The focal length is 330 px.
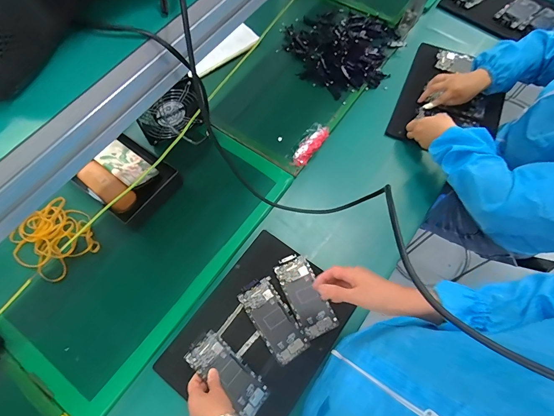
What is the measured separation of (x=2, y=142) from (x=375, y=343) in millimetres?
484

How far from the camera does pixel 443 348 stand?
337mm

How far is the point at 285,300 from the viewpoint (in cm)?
64.8

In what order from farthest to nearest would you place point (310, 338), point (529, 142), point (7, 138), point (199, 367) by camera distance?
point (529, 142) → point (310, 338) → point (199, 367) → point (7, 138)

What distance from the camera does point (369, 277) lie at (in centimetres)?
47.8

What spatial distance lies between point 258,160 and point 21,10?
571 mm

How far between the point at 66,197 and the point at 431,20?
3.597ft

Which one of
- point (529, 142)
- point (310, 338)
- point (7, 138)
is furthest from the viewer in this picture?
point (529, 142)

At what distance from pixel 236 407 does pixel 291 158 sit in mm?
525

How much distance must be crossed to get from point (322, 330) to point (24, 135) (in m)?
0.554

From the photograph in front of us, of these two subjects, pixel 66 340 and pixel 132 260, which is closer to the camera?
pixel 66 340

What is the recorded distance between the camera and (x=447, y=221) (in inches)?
36.23

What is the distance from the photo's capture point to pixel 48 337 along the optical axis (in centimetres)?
59.8

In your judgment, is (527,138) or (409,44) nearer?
(527,138)

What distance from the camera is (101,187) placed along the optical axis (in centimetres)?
69.5

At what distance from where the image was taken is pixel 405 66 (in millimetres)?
924

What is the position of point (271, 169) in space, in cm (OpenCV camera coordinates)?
(-1.5, -9.0, 77.4)

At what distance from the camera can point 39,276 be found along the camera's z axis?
0.640 m

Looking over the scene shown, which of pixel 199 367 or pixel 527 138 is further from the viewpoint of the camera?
pixel 527 138

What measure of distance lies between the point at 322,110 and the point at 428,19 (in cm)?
45.4

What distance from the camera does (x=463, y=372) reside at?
0.962 ft

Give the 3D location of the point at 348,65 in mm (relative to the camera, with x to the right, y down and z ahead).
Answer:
(186, -374, 878)

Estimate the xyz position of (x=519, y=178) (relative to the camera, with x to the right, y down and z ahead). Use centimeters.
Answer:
(43.6, -5.2, 60.8)
